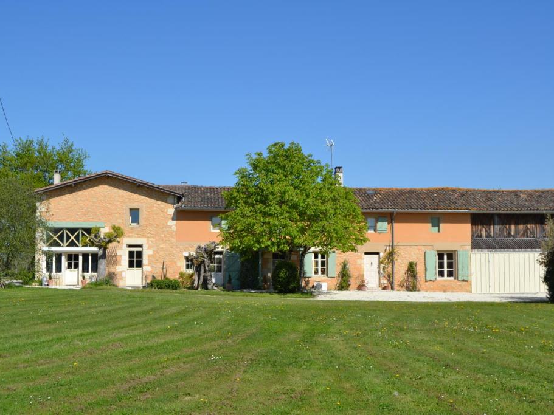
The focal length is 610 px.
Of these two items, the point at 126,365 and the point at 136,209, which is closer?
the point at 126,365

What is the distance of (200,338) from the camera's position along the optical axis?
12.5 m

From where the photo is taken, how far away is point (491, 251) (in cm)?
3362

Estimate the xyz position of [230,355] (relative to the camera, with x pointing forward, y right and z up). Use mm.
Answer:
(10757, -830, -2621)

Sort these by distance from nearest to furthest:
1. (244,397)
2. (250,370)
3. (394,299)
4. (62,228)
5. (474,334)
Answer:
1. (244,397)
2. (250,370)
3. (474,334)
4. (394,299)
5. (62,228)

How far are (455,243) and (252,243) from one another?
12.7 m

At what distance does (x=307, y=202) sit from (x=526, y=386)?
1928cm

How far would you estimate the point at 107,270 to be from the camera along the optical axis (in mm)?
31936

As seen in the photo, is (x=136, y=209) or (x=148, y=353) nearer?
(x=148, y=353)

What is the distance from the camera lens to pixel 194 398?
7892mm

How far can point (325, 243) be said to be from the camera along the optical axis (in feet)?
91.8

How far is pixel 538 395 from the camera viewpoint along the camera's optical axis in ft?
26.6

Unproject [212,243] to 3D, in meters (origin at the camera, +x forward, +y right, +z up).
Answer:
(30.39, -3.23, -1.83)

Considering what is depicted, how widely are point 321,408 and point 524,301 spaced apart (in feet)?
70.0

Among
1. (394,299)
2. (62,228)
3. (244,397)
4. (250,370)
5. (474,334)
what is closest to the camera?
(244,397)

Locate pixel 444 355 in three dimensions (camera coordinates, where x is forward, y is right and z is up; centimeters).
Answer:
(1083, 299, -266)

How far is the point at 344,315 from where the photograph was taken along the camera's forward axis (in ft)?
56.0

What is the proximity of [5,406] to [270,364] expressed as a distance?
160 inches

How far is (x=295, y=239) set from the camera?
27337 mm

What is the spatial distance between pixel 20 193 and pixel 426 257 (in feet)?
68.8

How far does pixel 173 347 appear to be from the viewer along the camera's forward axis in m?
11.4

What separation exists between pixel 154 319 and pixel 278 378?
6.91 m
